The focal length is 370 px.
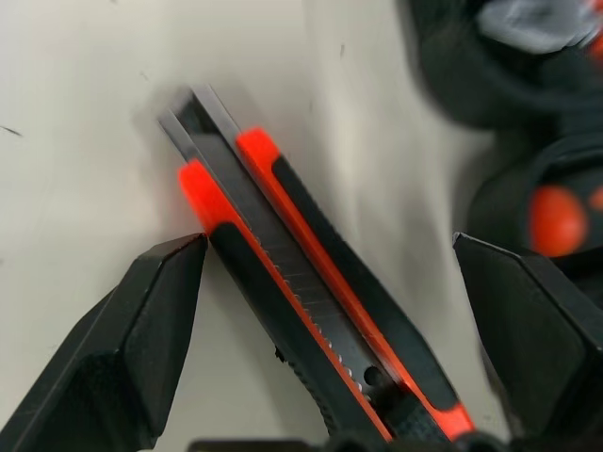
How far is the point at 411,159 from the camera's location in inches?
4.80

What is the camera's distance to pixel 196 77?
0.106m

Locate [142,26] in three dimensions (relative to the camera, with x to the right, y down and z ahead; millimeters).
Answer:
(-45, -56, 105)

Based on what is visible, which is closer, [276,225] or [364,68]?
[276,225]

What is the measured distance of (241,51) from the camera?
0.111 meters

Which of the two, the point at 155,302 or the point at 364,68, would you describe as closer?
the point at 155,302

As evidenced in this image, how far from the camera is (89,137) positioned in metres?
0.097

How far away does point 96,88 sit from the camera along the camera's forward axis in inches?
3.90

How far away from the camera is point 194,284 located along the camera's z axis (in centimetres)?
9.0

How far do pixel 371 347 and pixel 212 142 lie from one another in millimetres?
70

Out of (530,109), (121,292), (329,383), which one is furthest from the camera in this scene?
(530,109)

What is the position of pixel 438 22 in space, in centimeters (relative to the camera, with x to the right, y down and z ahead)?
(4.2, -6.3, 11.4)

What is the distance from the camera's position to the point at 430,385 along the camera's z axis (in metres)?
0.096

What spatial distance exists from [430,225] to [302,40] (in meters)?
0.071

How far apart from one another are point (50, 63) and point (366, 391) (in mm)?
118

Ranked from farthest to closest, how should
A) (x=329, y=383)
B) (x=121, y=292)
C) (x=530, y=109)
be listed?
(x=530, y=109) > (x=329, y=383) > (x=121, y=292)

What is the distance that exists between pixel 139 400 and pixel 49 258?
1.95 inches

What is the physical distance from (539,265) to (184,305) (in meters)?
0.074

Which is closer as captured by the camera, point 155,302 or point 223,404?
point 155,302

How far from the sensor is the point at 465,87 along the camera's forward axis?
116mm

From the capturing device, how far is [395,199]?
0.388ft

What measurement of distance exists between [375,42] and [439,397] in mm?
110

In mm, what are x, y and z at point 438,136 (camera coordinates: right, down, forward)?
(46, -30, 126)
